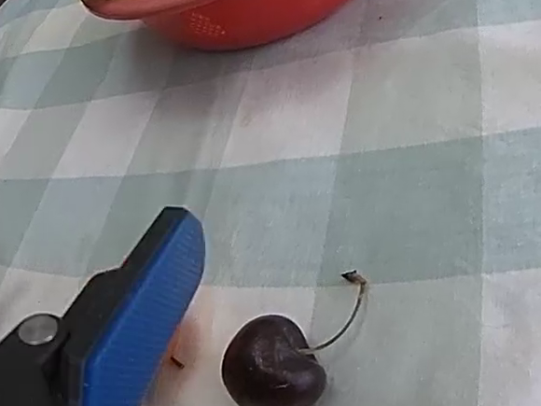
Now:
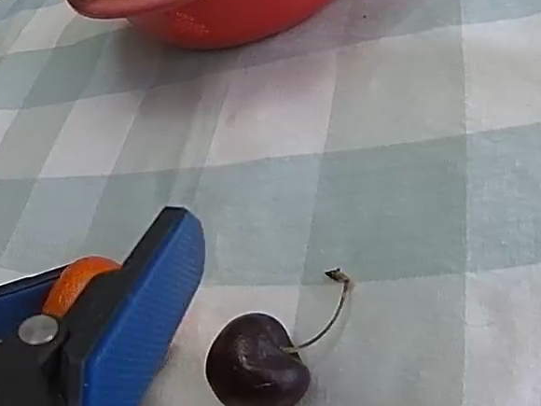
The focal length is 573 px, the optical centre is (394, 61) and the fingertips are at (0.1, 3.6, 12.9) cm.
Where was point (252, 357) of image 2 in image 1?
[268, 358]
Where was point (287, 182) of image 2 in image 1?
[302, 183]
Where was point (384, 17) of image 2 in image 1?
[400, 18]
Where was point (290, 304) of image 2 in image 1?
[306, 305]
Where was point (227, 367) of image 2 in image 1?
[242, 368]
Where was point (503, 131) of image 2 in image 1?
[517, 132]
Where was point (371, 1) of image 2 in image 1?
[386, 2]
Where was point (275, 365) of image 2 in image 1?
[291, 366]
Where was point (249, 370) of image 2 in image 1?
[265, 371]
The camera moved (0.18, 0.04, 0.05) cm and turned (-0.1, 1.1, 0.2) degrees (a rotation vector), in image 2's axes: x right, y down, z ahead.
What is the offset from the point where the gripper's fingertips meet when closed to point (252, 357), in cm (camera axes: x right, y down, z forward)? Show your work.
Match in image 1: (268, 358)
Lens distortion: too large to triangulate
Depth ≈ 13.5 cm
Right of the camera ≈ -3.8 cm
Down from the camera ≈ 7.9 cm
Offset = (right, down, depth) - fingertips = (-3.8, 7.9, 13.5) - (0.1, 3.6, 12.9) = (-3.9, 4.3, 0.6) cm
Between the fingers? no
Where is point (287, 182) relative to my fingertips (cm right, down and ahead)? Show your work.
Match in image 1: (302, 183)
Lens distortion: small
Without the rotation = (302, 183) rotated by (0.1, -1.1, -0.2) degrees = (291, 183)
Parallax in x = 291 - 287 = 4 px, too small to triangulate
Depth ≈ 20.3 cm
Right of the camera ≈ -3.9 cm
Down from the camera ≈ 4.4 cm
Offset = (right, down, depth) - fingertips = (-3.9, 4.4, 20.3) - (0.1, 3.6, 12.9) = (-4.0, 0.8, 7.4) cm
Between the fingers? no
